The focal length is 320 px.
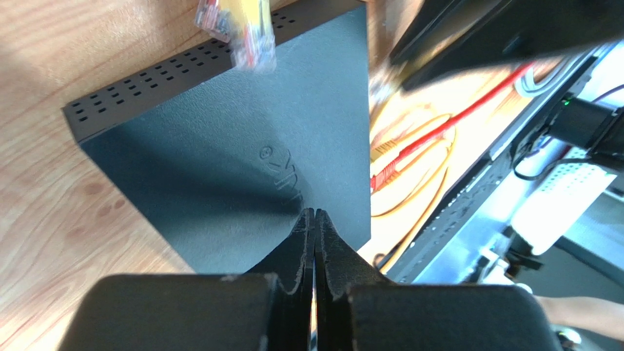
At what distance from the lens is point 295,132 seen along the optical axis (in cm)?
12.0

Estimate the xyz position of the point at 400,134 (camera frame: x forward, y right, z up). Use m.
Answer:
(0.228, 0.061, 0.032)

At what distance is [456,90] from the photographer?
0.247 metres

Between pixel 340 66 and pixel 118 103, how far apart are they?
0.073 metres

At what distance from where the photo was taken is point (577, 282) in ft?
10.104

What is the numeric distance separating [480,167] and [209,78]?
0.403 meters

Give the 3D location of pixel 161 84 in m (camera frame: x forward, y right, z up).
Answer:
(0.091, -0.045, 0.027)

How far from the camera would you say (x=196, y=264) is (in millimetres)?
125

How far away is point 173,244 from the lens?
11.2cm

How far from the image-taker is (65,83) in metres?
0.089

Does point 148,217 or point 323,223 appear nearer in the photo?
point 148,217

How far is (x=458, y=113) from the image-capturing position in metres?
0.270

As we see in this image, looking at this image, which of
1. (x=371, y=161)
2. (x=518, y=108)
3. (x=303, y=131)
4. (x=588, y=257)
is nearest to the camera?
(x=303, y=131)

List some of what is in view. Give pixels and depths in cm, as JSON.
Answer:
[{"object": "switch", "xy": [242, 146], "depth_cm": 10.9}]

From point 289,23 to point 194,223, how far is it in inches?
3.02

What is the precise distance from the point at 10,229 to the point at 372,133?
174 millimetres

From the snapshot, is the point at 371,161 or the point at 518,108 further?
the point at 518,108

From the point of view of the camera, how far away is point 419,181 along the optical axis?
0.296 m
